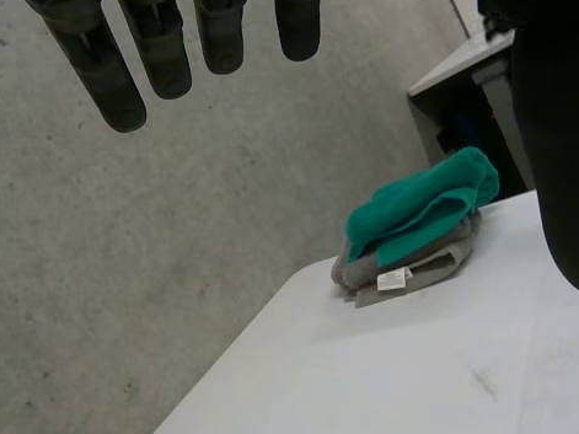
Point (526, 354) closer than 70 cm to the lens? yes
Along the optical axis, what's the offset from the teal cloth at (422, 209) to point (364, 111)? Point (364, 111) is farther by 84.9 cm.
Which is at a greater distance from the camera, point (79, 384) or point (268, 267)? Point (268, 267) sits farther back.
